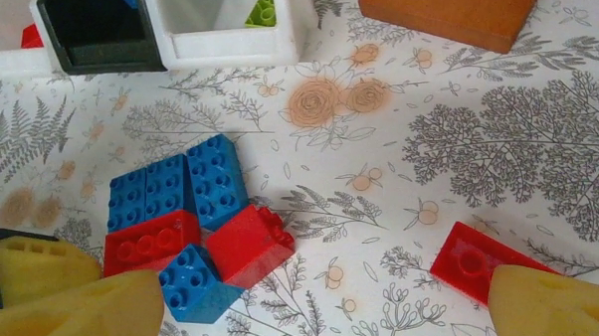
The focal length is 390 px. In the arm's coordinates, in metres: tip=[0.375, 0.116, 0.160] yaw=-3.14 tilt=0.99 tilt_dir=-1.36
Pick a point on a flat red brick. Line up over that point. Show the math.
Flat red brick: pixel (482, 264)
Going straight down, the gripper lands at: (405, 326)
Gap right in the image ≈ 0.045 m
Gap up in the image ≈ 0.026 m
Image right, in the arm's axes = (cos(yaw), sin(yaw)) = (cos(-3.14), sin(-3.14)) = (-1.000, -0.002)
Image up, in the arm's axes = (-sin(yaw), cos(yaw)) = (0.002, -1.000)
Move = gap right × image right + gap up × image up = 0.045 × (-1.000, -0.002) + 0.026 × (0.002, -1.000) = (-0.045, -0.026) m
New position = tip + move = (0.375, 0.116) + (-0.045, -0.026) = (0.330, 0.090) m
Length of the move = √((-0.045)² + (-0.026)²) = 0.052 m
Lined up before moving (within 0.02 m)? 0.052 ≥ 0.02, so no
